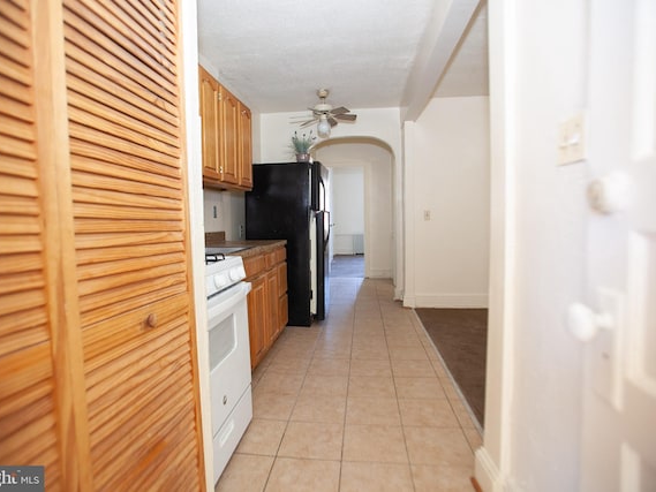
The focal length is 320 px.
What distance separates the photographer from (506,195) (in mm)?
1041

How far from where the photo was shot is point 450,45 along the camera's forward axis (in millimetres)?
1999

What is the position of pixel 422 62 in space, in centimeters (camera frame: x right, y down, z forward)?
(72, -139, 240)

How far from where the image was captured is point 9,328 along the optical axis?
1.58 ft

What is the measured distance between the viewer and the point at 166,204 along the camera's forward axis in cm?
87

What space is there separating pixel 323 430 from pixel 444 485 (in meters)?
0.60

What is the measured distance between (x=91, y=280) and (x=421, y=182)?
3.59m

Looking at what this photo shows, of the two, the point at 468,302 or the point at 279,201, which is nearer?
the point at 279,201

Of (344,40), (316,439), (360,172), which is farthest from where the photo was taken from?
(360,172)

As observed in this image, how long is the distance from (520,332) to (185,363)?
103 centimetres

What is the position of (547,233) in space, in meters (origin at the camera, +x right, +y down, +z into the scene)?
(0.61, -0.04, 0.88)

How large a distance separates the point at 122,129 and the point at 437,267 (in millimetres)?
3614

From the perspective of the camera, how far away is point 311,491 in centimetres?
124

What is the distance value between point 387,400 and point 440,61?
227 centimetres

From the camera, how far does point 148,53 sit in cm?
79

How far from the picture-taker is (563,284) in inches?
31.7

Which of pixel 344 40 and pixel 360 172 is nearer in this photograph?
pixel 344 40

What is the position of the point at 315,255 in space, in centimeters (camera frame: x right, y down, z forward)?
(-13, 9, 326)

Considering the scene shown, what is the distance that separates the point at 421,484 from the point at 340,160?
5.36 m

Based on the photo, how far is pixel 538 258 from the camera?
914 millimetres

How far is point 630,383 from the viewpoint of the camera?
0.50 m

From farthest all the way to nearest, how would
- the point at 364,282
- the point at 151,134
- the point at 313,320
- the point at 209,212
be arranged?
the point at 364,282
the point at 313,320
the point at 209,212
the point at 151,134

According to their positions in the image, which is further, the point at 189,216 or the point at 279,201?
the point at 279,201
